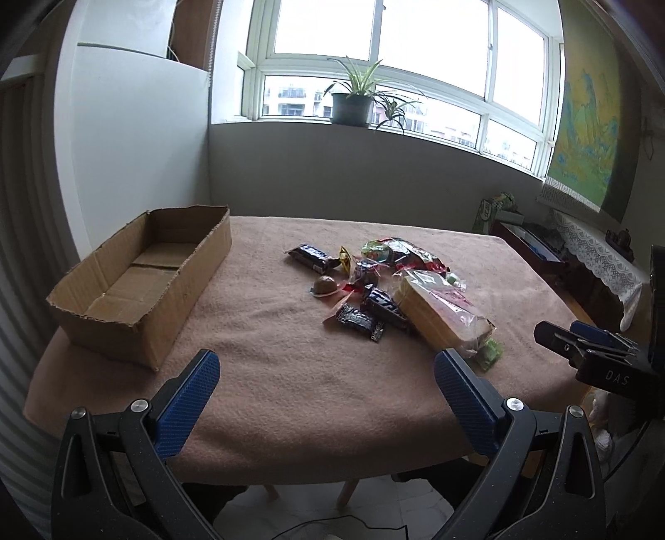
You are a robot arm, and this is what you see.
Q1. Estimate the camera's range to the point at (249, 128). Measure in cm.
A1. That's 72.9 centimeters.

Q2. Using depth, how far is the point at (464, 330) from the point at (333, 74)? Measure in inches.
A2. Around 62.8 inches.

